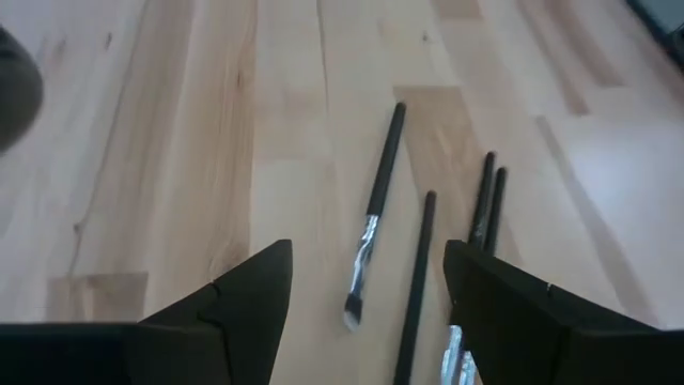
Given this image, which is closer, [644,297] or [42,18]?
[644,297]

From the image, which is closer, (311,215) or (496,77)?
(311,215)

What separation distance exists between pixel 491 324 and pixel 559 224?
13.5cm

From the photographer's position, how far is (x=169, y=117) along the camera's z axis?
196 millimetres

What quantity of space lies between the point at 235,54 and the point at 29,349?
8.83 inches

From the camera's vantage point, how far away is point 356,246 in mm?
169

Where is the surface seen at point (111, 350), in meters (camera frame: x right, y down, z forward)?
(-0.023, 0.016, 0.034)

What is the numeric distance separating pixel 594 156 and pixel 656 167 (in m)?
0.04

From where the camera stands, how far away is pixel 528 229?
0.600 feet

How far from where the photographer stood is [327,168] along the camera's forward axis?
0.19 metres

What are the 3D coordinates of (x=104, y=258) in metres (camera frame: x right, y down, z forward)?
(-0.108, 0.028, 0.154)

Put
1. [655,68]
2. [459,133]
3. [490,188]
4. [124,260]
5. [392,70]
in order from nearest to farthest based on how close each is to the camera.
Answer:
[124,260], [490,188], [459,133], [392,70], [655,68]

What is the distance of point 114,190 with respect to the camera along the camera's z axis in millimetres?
171

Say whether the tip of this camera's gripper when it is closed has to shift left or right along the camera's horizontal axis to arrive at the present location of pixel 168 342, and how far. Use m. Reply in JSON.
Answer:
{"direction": "left", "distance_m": 0.031}

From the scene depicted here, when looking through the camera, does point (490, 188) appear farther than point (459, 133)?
No

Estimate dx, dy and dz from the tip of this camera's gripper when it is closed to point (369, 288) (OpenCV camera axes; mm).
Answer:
(1, 23, 50)

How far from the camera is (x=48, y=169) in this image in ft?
0.57

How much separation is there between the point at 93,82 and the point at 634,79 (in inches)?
14.51

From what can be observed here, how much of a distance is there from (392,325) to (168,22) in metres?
0.24

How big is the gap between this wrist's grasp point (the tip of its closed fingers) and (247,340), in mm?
53

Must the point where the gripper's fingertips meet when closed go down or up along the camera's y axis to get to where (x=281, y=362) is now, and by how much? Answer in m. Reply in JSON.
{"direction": "down", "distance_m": 0.049}

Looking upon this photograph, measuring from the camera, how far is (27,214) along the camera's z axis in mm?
160

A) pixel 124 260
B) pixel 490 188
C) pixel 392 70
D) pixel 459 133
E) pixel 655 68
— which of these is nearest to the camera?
pixel 124 260

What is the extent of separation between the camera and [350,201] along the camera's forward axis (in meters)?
0.18

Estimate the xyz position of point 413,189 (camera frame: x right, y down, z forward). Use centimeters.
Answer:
(3.7, -0.3, 18.8)

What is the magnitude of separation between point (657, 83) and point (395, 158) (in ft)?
0.72

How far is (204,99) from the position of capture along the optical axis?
0.20 meters
